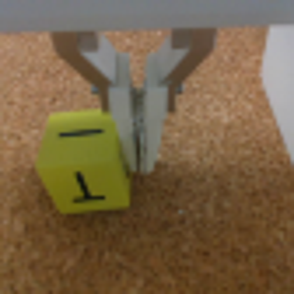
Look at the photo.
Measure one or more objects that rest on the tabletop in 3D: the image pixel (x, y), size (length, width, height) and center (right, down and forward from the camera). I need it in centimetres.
yellow cube: [82, 166]; [3.6, 3.6, 4.1]; [-2.7, 0.7, 17.1] cm

